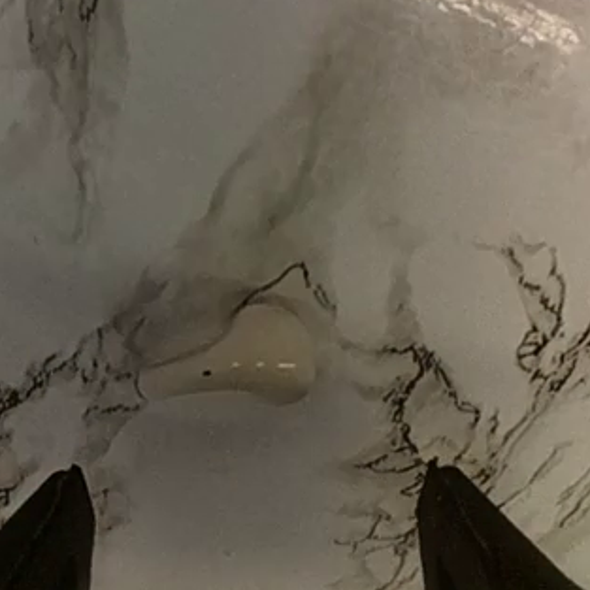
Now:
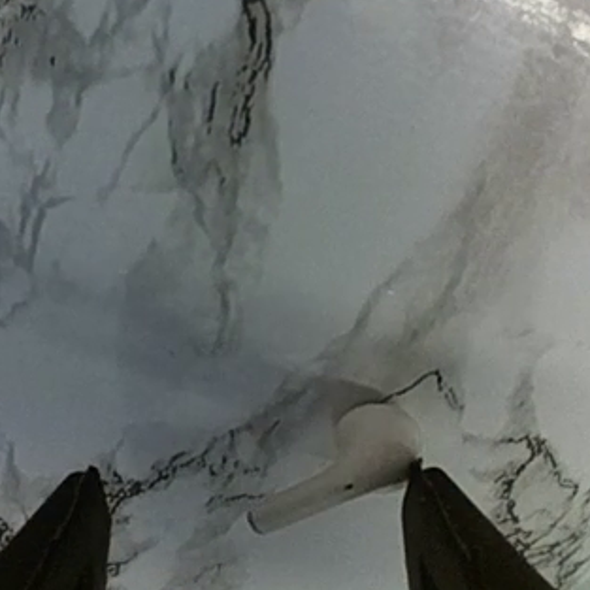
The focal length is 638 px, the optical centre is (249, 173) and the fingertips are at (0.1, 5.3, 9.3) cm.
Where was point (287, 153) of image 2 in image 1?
[133, 28]
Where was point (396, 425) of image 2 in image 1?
[275, 328]
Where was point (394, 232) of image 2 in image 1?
[242, 108]
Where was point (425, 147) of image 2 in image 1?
[267, 21]
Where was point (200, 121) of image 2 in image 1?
[53, 0]
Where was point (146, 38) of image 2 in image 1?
out of view
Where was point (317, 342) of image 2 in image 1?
[173, 228]
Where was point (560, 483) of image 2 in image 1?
[458, 406]
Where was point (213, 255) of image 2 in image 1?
[69, 133]
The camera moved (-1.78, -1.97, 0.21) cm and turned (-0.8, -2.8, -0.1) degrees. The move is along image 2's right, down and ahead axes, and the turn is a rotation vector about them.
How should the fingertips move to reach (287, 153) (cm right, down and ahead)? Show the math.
Same point in image 1: (133, 28)
Lens distortion: small
Without the rotation = (133, 28) rotated by (0.8, 2.8, 0.1) degrees = (165, 20)
Shift in y = 20 − 153 = -133 px
Pixels from centre = 20 − 173 = -153 px
Depth = (focal length × move down − pixels from centre × move ahead) ÷ shift = (638 × (-1.97) − (-153) × 0.21) ÷ (-133) = (-1256.86 − (-32.13)) ÷ (-133) = -1224.73 ÷ (-133) = 9.2 cm
Right of the camera = (x − centre x) × depth ÷ focal length = (287 − 249) × 9.2 ÷ 638 = 0.5 cm
Down from the camera = (y − centre y) × depth ÷ focal length = (153 − 173) × 9.2 ÷ 638 = -0.3 cm
From the fingertips = (right, down, depth) − fingertips = (0.5, -0.3, 9.2) − (0.1, 5.3, 9.3) = (0.4, -5.6, -0.1) cm
Between the fingers? no
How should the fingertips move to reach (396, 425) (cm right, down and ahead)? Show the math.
Same point in image 1: (275, 328)
Lens distortion: too large to triangulate
Depth ≈ 10.3 cm
Right of the camera ≈ 2.6 cm
Down from the camera ≈ 4.4 cm
From the fingertips = (right, down, depth) − fingertips = (2.6, 4.4, 10.3) − (0.1, 5.3, 9.3) = (2.5, -0.9, 1.0) cm
Between the fingers? maybe
